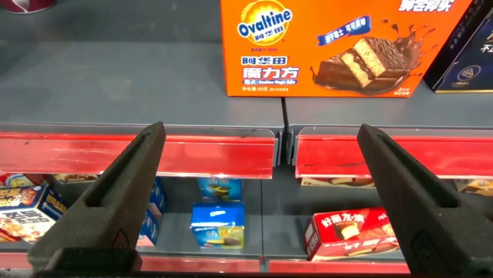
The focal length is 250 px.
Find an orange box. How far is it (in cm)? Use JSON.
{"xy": [331, 46], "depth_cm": 19.7}
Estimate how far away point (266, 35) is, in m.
0.190
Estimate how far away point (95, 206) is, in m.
0.077
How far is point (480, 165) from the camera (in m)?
0.217
